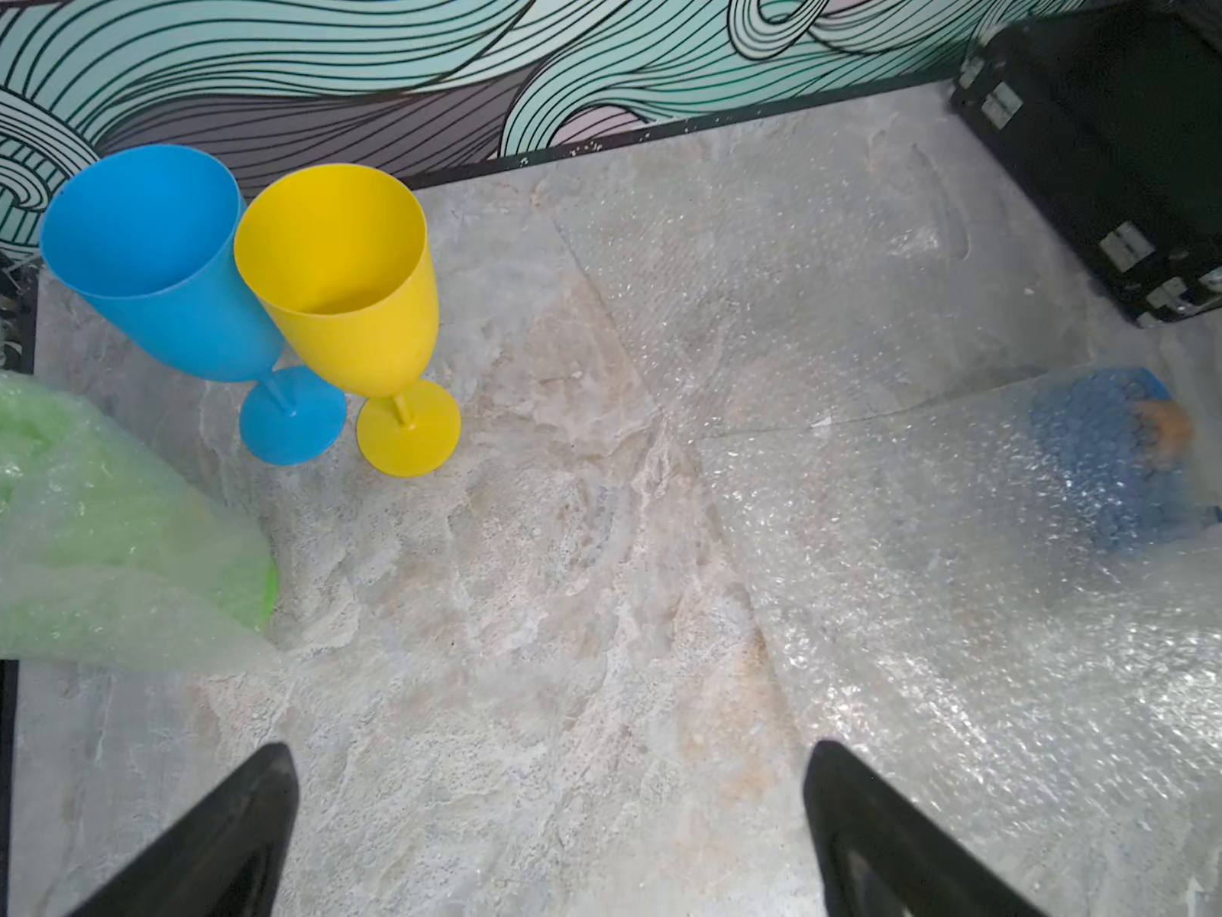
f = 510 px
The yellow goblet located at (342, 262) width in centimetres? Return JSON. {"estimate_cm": 7.2}
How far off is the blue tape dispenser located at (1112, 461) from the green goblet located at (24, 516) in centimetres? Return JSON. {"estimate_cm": 62.4}
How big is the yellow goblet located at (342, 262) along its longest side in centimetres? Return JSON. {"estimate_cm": 18.2}
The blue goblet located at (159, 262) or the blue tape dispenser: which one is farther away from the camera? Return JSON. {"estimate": "blue tape dispenser"}
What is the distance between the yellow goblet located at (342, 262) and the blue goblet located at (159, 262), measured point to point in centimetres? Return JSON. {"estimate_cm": 9.3}
